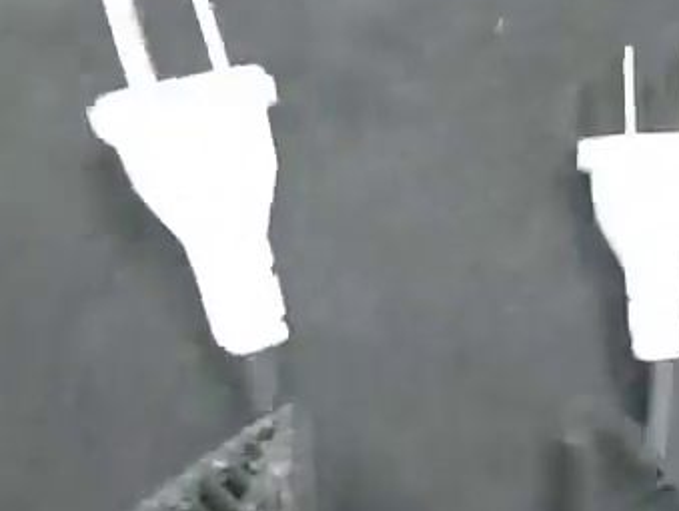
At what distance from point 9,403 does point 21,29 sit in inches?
2.17

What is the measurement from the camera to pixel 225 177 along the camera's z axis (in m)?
0.131

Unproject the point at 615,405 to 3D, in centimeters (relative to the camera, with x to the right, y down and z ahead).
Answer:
(5.1, 2.7, 16.1)

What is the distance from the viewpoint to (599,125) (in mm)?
158

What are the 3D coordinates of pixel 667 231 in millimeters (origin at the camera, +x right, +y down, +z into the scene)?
(55, -4, 149)

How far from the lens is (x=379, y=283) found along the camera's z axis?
151 millimetres

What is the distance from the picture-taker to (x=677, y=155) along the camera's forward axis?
0.482 ft

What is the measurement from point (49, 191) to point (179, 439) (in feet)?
0.141

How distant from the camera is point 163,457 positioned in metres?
0.146

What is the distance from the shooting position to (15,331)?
0.460 ft

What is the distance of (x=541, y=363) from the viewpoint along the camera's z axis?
15.8 centimetres

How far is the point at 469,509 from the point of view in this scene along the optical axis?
156mm

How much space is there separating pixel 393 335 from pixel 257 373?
0.94 inches

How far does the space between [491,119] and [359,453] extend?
0.061 metres

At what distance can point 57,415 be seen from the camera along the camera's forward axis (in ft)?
0.469

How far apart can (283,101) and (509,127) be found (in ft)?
0.128

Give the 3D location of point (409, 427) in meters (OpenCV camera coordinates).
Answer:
(0.012, 0.030, 0.153)

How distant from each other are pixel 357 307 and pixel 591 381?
4.6 centimetres
